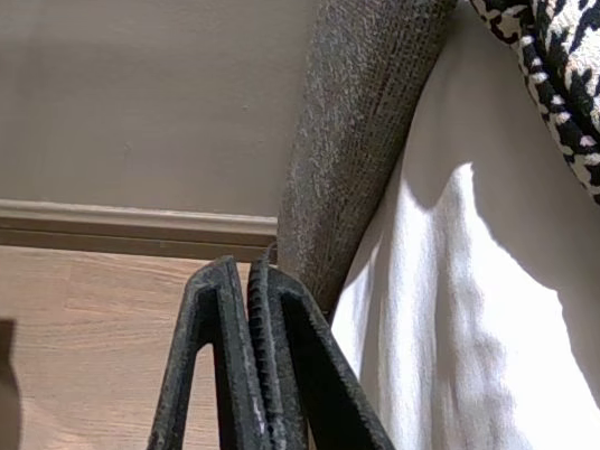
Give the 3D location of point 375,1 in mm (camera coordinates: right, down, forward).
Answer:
(37, -117, 412)

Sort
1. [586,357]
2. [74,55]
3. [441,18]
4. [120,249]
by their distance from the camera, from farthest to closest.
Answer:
1. [120,249]
2. [74,55]
3. [441,18]
4. [586,357]

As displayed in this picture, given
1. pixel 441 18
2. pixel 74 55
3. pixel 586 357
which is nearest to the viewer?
pixel 586 357

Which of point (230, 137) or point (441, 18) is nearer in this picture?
point (441, 18)

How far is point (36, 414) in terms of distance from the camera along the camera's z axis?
35.05 inches

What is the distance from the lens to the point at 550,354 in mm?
269

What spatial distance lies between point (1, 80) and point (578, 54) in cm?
70.0

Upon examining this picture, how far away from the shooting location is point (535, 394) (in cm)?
26.5

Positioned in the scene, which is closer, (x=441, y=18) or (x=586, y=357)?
(x=586, y=357)

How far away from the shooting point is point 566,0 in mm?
286

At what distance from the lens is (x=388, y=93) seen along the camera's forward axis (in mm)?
420

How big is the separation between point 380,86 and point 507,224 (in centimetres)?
13.4

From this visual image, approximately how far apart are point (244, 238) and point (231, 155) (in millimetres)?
173

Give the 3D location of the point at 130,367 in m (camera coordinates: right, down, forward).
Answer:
(-0.231, 0.195, 0.960)

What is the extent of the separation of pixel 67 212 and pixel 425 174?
28.19 inches

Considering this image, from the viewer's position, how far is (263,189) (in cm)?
94.6

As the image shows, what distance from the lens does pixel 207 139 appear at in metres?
0.88

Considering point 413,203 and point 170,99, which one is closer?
point 413,203

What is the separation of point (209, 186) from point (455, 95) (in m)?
0.59

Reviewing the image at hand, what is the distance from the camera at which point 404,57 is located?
40.1cm

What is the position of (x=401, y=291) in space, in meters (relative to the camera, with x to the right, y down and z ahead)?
(0.052, 0.036, 0.401)

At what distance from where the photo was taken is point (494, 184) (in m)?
0.33

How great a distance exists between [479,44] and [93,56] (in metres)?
0.52
